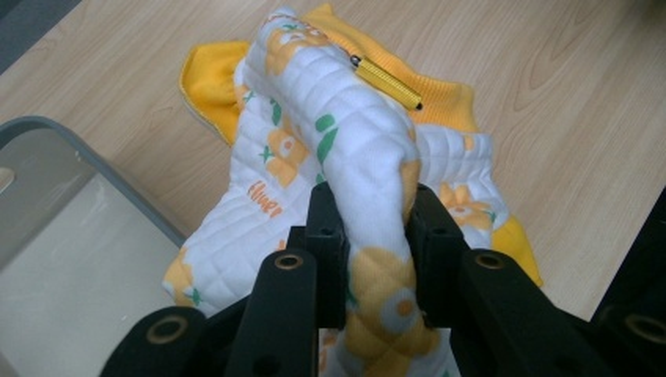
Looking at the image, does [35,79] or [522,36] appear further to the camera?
[35,79]

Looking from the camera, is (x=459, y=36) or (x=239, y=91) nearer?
(x=239, y=91)

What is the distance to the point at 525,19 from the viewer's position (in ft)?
1.11

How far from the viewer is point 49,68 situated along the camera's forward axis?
1.196 ft

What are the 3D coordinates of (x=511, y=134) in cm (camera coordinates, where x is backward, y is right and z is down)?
(-30.7, 16.1, -4.9)

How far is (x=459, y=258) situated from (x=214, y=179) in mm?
277

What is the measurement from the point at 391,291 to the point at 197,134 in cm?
30.1

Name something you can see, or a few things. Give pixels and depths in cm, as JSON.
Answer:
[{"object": "garment", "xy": [354, 148], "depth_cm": 9.0}]

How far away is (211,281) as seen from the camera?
0.12 metres

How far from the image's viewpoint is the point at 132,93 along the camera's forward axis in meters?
0.35

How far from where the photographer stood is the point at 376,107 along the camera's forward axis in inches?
3.74

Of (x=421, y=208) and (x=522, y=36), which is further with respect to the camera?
(x=522, y=36)

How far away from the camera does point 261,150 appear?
0.525 ft

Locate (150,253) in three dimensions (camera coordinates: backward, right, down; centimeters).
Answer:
(-30.2, -16.3, 5.8)

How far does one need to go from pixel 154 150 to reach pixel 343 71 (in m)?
0.28

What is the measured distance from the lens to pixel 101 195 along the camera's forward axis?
31.7 centimetres

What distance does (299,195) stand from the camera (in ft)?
0.45

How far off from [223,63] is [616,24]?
1.230 ft
